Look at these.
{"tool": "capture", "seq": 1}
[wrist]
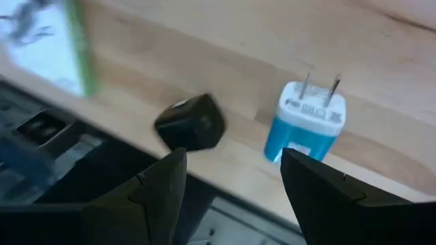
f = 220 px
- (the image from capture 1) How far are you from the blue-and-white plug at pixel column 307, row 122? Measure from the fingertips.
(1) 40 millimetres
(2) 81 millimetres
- (1)
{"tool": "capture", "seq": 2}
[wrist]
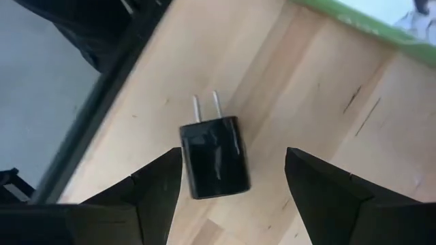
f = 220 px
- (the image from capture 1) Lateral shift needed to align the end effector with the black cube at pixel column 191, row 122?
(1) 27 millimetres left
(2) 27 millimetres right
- (1)
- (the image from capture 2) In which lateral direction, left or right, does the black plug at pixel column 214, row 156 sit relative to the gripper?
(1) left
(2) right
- (1)
